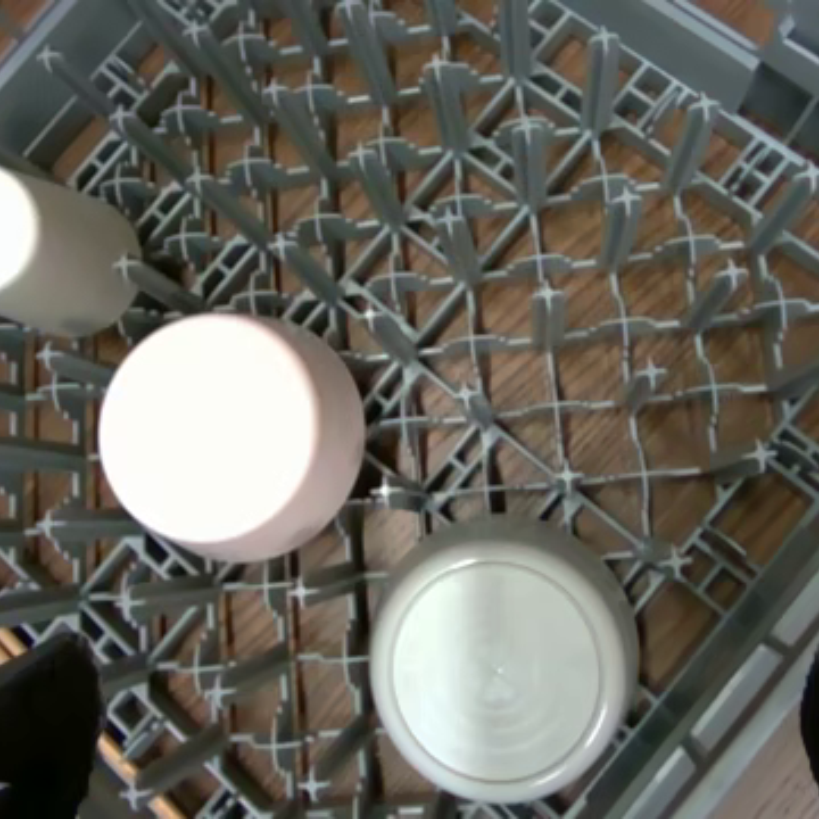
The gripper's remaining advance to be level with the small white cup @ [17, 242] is 23 centimetres.
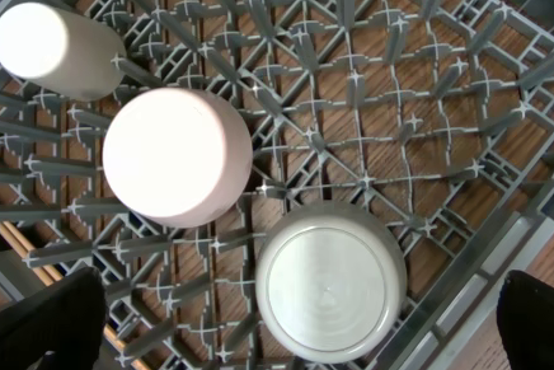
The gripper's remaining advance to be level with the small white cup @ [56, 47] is 23 centimetres.
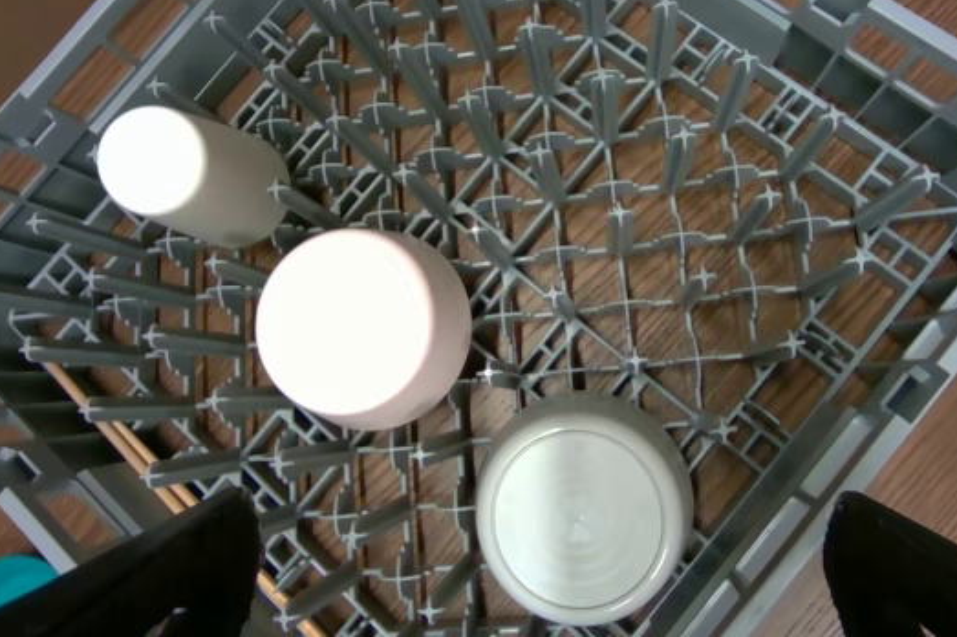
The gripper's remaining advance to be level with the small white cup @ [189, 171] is 23 centimetres.
